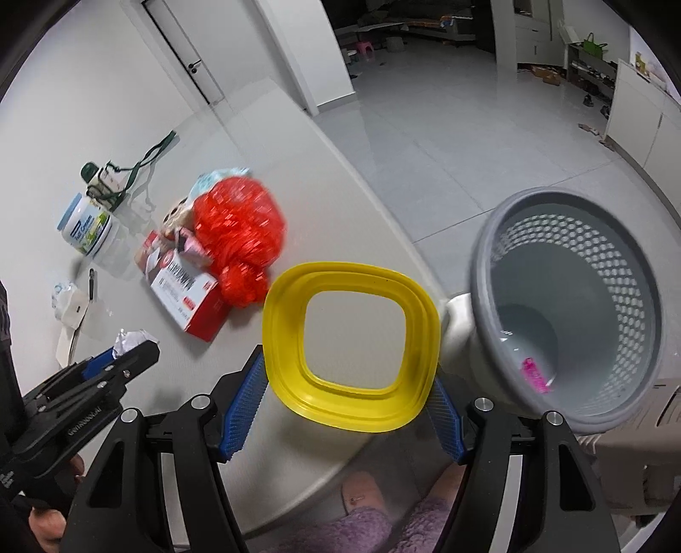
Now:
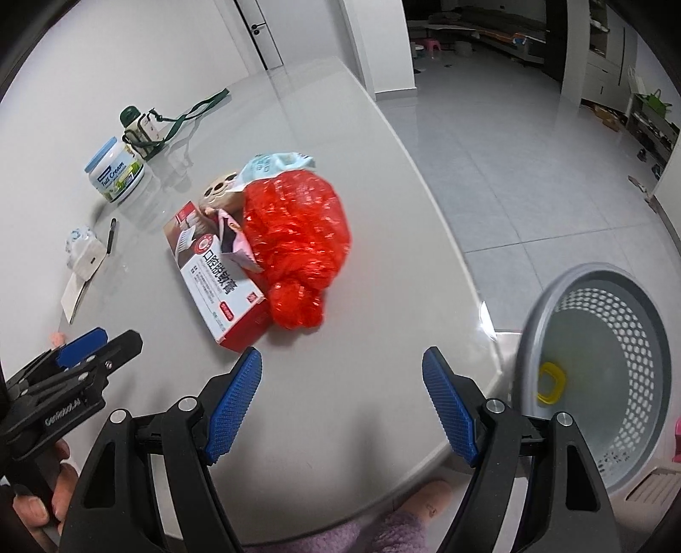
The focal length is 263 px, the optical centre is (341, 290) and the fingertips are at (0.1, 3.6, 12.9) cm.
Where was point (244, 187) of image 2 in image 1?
[193, 204]
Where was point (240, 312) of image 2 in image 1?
[199, 300]
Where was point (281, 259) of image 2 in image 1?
[223, 247]
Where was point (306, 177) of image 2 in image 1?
[236, 180]
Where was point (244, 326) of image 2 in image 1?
[204, 312]
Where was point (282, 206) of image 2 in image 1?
[221, 207]
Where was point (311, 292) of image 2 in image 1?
[253, 268]
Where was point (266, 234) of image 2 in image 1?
[210, 232]
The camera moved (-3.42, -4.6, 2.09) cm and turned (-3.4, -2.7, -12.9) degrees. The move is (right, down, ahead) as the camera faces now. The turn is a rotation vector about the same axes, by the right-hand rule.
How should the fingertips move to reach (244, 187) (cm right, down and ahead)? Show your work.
Match in image 1: (193, 204)
Lens distortion: too large to triangulate
Depth by eye ≈ 24.1 cm
Right of the camera ≈ -9.9 cm
Down from the camera ≈ -10.6 cm
From the fingertips = (right, down, depth) − fingertips = (-9.9, -10.6, 24.1) − (0.1, 3.6, 12.9) = (-10.0, -14.2, 11.2) cm
Is that point where the fingertips would close? no
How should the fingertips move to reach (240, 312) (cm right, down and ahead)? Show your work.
Match in image 1: (199, 300)
Lens distortion: too large to triangulate
Depth by eye ≈ 18.5 cm
Right of the camera ≈ -7.5 cm
Down from the camera ≈ 1.6 cm
From the fingertips = (right, down, depth) − fingertips = (-7.5, 1.6, 18.5) − (0.1, 3.6, 12.9) = (-7.6, -2.0, 5.6) cm
Is that point where the fingertips would close? no
